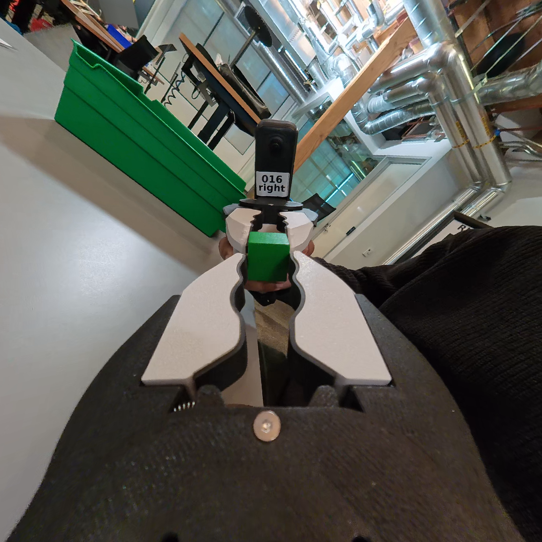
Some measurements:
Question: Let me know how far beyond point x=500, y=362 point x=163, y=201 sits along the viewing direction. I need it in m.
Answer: 0.16m.

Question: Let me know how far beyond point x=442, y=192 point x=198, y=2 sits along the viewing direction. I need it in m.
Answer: 2.00m.

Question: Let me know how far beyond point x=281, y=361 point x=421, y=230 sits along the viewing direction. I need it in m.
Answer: 2.53m.

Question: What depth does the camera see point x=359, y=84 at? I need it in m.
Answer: 2.48m.

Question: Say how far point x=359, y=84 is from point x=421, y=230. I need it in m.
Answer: 1.85m.

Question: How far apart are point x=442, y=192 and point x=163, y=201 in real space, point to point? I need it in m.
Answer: 3.61m.

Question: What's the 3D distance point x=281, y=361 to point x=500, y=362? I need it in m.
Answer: 0.28m.

